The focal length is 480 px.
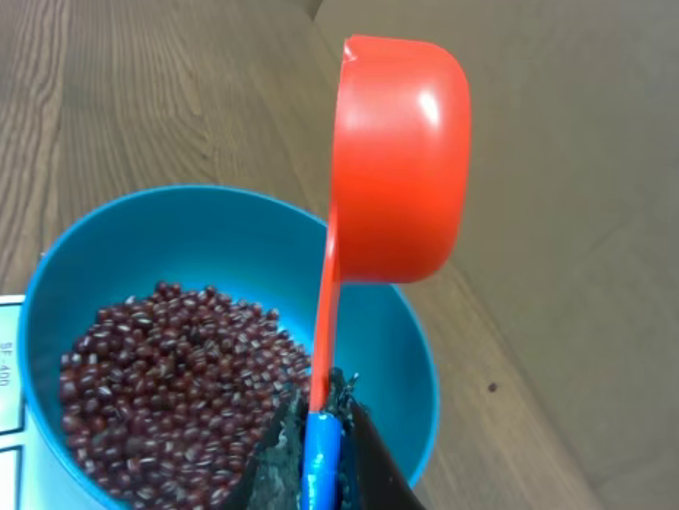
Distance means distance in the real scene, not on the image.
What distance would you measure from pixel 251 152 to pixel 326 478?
435 millimetres

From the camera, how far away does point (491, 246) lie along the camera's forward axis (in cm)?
47.5

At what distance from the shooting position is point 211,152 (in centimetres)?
43.9

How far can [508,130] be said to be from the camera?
467mm

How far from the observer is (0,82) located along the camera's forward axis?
37.5 centimetres

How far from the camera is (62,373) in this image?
0.18m

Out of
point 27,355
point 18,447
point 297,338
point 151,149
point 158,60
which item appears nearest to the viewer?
point 27,355

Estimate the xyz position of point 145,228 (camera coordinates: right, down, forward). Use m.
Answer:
(-0.093, -0.013, 0.225)

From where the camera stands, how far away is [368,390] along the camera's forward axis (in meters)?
0.25

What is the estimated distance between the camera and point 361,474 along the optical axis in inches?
2.51

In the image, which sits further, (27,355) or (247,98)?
(247,98)

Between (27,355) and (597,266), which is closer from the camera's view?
(27,355)

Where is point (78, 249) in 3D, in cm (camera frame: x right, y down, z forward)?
(-10.5, -0.2, 18.9)

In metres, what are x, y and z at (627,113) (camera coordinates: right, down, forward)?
(0.226, -0.111, 0.369)

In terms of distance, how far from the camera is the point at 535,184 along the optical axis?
437 millimetres

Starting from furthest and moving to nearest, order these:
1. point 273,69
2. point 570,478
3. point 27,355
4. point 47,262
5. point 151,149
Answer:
point 273,69, point 151,149, point 570,478, point 47,262, point 27,355

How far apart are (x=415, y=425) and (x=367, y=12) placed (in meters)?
0.65

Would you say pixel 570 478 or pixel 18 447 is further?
pixel 570 478

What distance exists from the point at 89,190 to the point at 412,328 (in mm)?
254

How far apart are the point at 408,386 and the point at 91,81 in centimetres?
40.0

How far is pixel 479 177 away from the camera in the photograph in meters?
0.49

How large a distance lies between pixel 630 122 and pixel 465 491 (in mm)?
301

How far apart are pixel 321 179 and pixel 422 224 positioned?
1.339 feet
